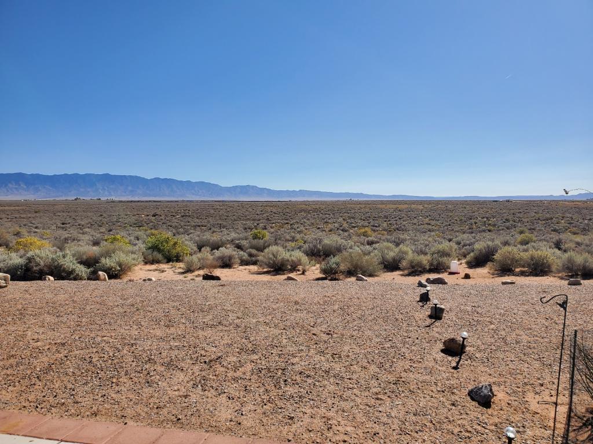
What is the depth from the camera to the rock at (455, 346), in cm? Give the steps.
Opposite edges: (442, 346), (467, 346)
True size across the view: about 33.8 cm
Size in pixels = 467 - 442 = 25 px
Focal length: about 340 px
Depth = focal length * true size / size in pixels = 340 * 33.8 / 25 = 459.7 cm
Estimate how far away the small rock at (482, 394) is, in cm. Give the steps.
Opposite edges: (467, 394), (494, 394)
True size across the view: about 28.1 cm
Size in pixels = 494 - 467 = 27 px
Depth = focal length * true size / size in pixels = 340 * 28.1 / 27 = 353.9 cm
